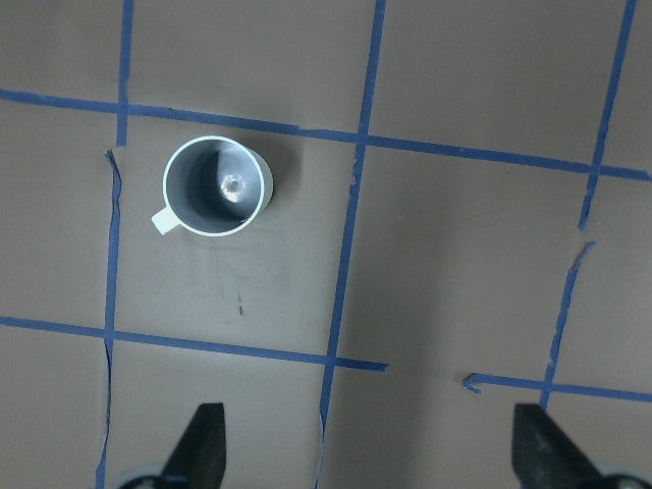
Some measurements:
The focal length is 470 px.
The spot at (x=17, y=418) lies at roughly 525 millimetres from the camera.
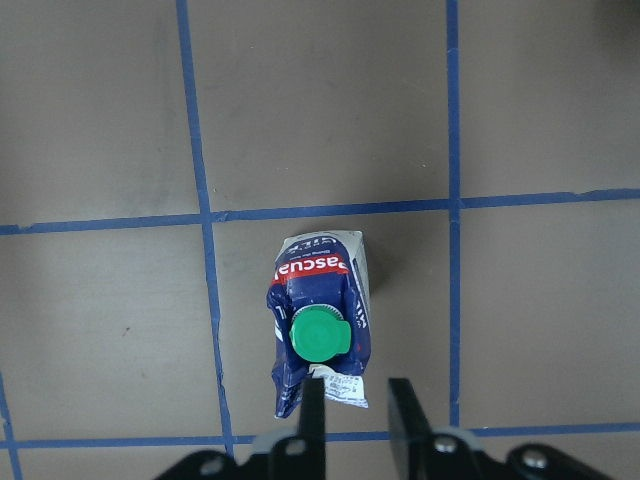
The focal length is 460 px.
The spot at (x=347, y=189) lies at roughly 436 millimetres from the camera.
